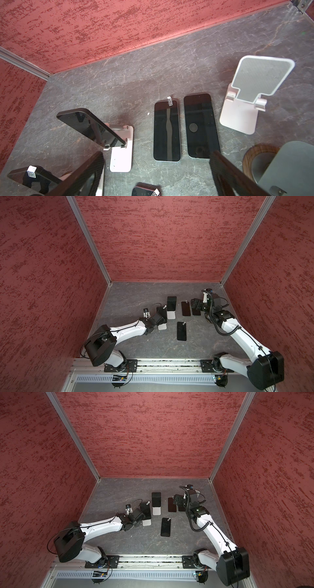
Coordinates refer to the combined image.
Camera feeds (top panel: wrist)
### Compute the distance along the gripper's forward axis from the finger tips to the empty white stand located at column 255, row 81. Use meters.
0.125 m

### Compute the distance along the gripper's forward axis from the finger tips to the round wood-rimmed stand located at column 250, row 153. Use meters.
0.085 m

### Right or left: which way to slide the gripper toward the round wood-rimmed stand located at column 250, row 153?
right

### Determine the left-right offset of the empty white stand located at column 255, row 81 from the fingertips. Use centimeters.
right by 18.3 cm

